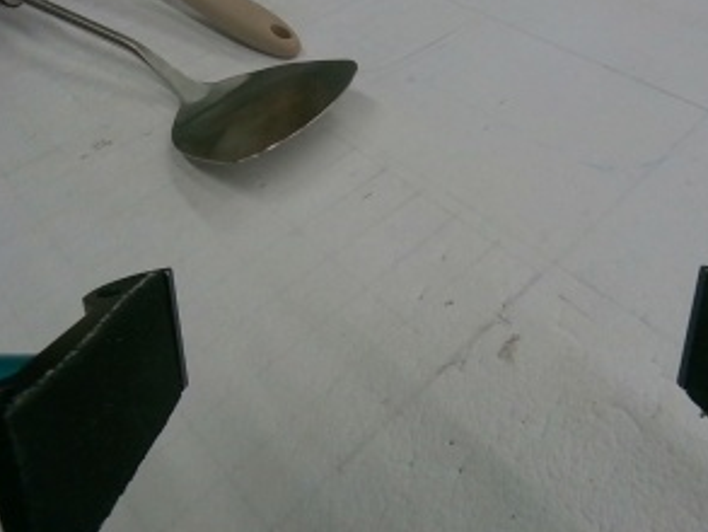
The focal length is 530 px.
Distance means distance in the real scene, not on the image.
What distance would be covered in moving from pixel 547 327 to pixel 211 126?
0.522 feet

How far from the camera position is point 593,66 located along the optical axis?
10.19 inches

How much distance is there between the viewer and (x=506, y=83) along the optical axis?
25.4 cm

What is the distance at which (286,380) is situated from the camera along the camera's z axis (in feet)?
0.54

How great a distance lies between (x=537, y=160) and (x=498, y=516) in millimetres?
143

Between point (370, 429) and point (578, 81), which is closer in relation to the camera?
point (370, 429)

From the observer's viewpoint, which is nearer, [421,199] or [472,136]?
[421,199]

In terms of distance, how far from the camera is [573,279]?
17.9 cm

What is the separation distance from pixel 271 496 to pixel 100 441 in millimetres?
82

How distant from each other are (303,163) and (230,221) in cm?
4.2

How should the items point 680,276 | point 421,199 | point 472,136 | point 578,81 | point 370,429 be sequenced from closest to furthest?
point 370,429 → point 680,276 → point 421,199 → point 472,136 → point 578,81

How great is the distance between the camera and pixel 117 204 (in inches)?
8.57

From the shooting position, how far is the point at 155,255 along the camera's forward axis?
19.9 centimetres

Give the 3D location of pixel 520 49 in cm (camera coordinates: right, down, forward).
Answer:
(8.8, -11.4, 27.2)

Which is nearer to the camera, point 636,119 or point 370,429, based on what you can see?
point 370,429

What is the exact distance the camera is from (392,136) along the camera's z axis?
234 mm

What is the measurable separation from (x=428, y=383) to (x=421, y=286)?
0.04 meters

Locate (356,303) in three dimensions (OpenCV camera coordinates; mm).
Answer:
(1, 13, 179)

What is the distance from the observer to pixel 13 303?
190mm

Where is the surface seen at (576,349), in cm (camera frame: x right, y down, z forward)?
(7.0, 2.6, 16.3)

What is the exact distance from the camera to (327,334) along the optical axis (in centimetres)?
17.3

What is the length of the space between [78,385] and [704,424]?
0.16m

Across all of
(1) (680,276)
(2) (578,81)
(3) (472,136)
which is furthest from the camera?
(2) (578,81)
